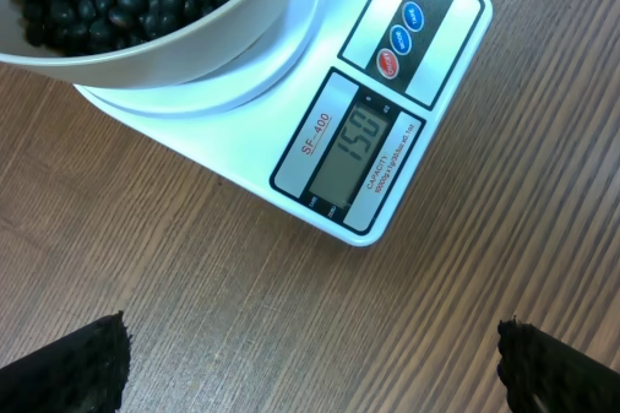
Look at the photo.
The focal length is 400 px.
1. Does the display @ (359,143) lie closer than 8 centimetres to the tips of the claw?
No
